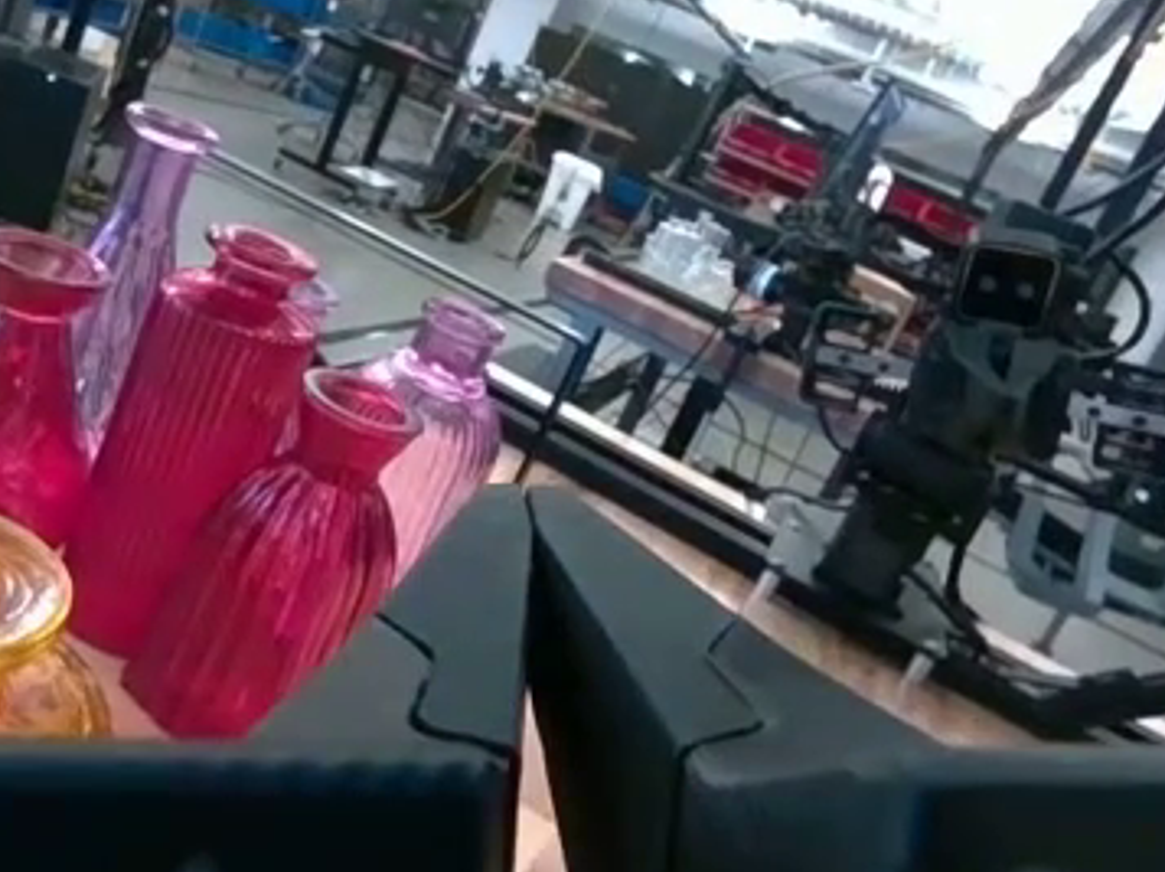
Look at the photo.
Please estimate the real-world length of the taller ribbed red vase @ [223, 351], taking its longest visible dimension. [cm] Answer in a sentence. Measured along its longest side, the taller ribbed red vase @ [223, 351] is about 13.5 cm.
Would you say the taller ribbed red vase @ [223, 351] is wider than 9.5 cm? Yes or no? no
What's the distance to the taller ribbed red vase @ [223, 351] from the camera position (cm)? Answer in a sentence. The depth of the taller ribbed red vase @ [223, 351] is 30.0 cm.
